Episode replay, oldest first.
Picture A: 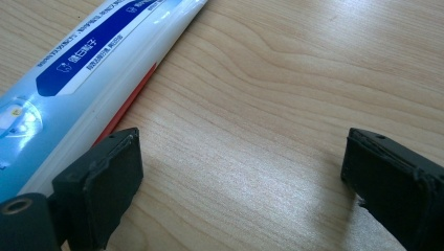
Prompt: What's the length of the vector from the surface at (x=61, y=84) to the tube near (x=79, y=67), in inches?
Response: 0.4 inches

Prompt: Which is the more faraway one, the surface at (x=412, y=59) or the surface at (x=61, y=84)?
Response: the surface at (x=412, y=59)

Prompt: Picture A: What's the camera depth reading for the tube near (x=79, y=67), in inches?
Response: 3.6 inches

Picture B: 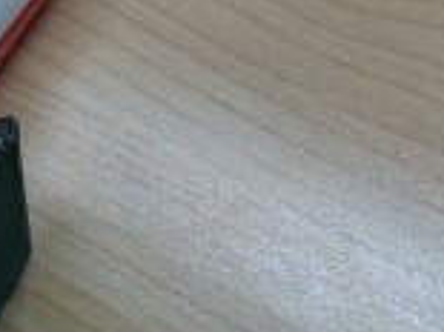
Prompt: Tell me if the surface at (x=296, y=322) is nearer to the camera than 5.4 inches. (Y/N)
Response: Y

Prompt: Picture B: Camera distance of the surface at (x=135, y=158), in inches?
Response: 4.3 inches

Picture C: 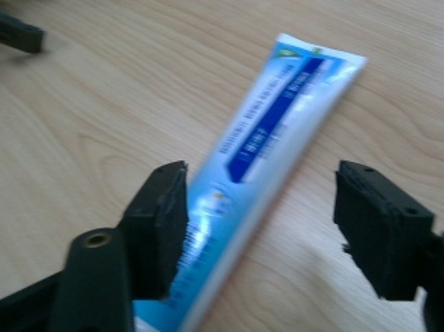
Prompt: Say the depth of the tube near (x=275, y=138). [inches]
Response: 5.8 inches

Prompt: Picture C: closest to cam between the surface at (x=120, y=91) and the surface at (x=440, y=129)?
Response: the surface at (x=440, y=129)

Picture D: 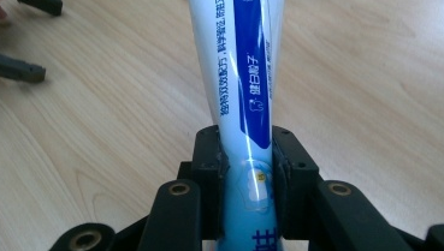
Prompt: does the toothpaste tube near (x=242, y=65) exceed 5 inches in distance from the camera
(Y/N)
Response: N

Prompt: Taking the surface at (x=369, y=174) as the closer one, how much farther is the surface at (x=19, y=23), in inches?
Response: 4.5 inches

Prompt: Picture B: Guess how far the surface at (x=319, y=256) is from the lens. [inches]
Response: 4.0 inches

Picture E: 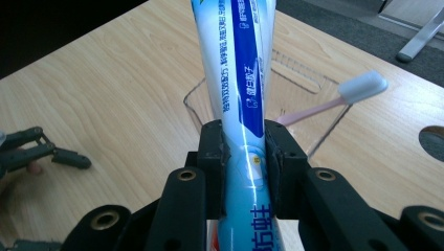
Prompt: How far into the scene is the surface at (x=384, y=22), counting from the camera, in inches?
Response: 50.6 inches

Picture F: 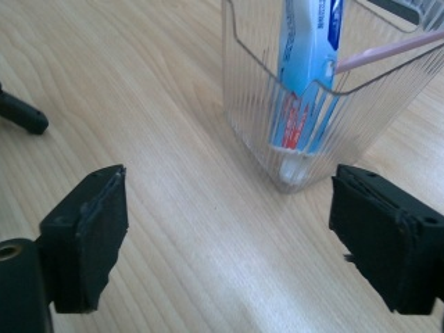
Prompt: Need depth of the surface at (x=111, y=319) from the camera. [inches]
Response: 7.0 inches

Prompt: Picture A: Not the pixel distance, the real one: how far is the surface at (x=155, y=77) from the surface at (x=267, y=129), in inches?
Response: 2.6 inches

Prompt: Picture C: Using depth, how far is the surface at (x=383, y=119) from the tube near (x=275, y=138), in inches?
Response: 2.9 inches

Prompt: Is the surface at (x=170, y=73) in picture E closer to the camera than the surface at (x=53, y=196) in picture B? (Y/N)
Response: N

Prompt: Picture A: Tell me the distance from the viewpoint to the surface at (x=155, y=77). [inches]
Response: 5.0 inches

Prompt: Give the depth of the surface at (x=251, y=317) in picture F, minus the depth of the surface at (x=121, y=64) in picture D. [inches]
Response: -3.1 inches

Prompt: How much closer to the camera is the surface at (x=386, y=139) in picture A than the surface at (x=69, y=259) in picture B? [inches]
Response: 1.1 inches

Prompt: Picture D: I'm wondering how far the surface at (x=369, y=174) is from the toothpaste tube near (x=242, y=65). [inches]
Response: 6.1 inches

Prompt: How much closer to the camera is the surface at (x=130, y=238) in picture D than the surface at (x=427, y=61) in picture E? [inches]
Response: 41.5 inches

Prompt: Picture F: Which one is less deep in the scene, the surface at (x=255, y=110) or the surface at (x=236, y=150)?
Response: the surface at (x=255, y=110)

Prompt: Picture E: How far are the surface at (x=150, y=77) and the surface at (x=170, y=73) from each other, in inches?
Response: 1.2 inches

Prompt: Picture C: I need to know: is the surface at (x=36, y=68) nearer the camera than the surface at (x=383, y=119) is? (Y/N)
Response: N

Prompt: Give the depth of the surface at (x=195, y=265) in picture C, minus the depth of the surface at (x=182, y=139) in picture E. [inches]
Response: -6.9 inches

